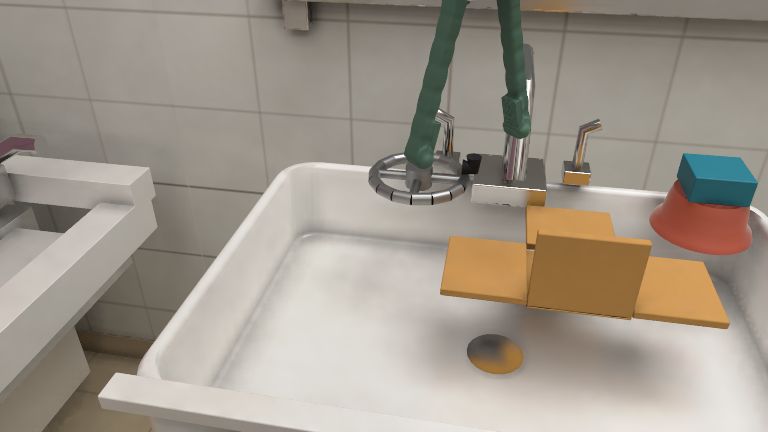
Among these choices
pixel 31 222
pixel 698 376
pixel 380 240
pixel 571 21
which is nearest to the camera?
pixel 698 376

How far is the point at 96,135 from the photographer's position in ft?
4.567

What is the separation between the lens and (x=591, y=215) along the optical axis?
80.0 centimetres

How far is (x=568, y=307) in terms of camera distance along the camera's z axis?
648mm

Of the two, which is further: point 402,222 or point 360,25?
point 360,25

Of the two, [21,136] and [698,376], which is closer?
[698,376]

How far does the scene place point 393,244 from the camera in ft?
3.137

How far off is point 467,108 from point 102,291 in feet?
2.713

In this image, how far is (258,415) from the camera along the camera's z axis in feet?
1.681

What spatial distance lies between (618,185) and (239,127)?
0.802 m

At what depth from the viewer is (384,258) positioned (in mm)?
924

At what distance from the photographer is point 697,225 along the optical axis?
744mm

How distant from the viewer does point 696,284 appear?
0.674m

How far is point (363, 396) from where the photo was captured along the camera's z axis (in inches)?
27.27

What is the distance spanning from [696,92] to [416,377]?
768mm

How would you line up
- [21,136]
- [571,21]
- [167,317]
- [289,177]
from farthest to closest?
[167,317]
[21,136]
[571,21]
[289,177]

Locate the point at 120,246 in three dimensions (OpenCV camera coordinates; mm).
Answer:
(-529, 61, 1209)

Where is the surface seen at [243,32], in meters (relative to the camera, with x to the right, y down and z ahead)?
(-0.279, -0.364, 1.195)

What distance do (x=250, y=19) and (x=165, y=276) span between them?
0.747 m

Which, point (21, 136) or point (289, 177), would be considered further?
point (21, 136)

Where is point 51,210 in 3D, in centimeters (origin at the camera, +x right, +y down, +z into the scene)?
(-85.0, -1.4, 154.0)

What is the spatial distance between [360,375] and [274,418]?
0.725 ft

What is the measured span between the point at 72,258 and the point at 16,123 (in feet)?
1.759
